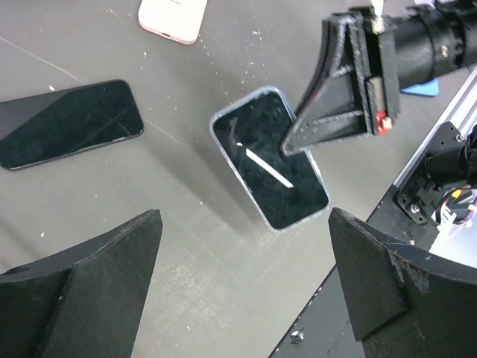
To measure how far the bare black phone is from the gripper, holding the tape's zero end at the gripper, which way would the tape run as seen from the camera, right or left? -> Left
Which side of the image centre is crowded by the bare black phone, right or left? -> Left
